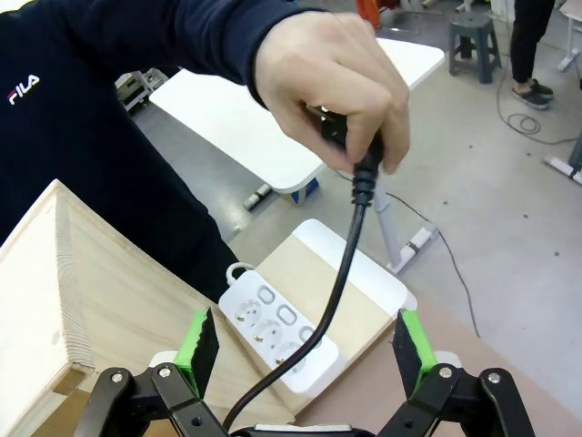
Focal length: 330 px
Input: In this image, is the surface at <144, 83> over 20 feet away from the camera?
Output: No
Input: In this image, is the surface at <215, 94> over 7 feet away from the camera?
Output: No
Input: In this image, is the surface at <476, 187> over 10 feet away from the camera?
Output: No
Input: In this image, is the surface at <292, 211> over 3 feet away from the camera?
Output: Yes
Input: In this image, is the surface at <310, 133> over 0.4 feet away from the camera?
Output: Yes
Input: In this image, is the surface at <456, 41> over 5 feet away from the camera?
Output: Yes
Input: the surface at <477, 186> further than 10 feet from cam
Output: No
